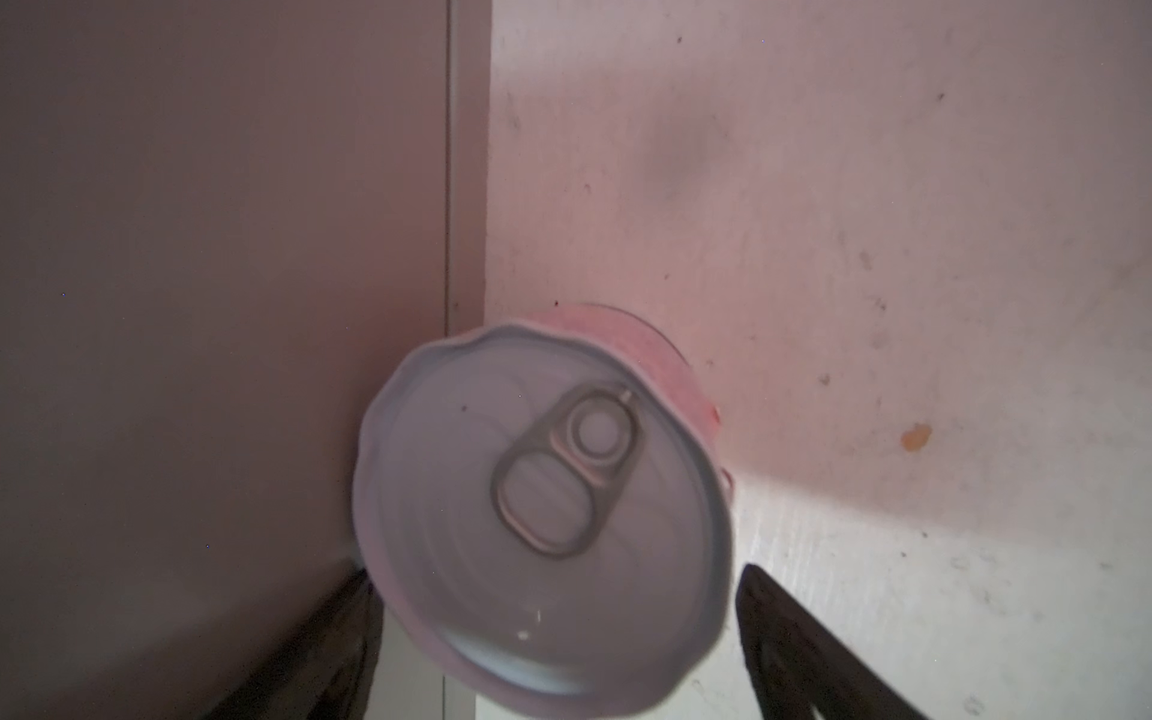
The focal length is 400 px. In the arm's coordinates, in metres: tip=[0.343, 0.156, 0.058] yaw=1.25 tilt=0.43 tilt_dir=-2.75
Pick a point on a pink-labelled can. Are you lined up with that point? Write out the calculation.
Pink-labelled can: pixel (542, 488)
Going straight down, the gripper lands at: (547, 589)
Gap right in the image ≈ 0.004 m
Gap up in the image ≈ 0.031 m
Image right, in the arm's axes = (cos(yaw), sin(yaw)) = (cos(1.25), sin(1.25)) = (0.315, 0.949)
Image up, in the arm's axes = (-sin(yaw), cos(yaw)) = (-0.949, 0.315)
Move = gap right · image right + gap up · image up = 0.004 · (0.315, 0.949) + 0.031 · (-0.949, 0.315) = (-0.028, 0.014) m
New position = tip + move = (0.343, 0.156) + (-0.028, 0.014) = (0.315, 0.170) m
Distance to move = √((-0.028)² + 0.014²) = 0.031 m
Lined up (within 0.02 m)? 0.031 ≥ 0.02, so no
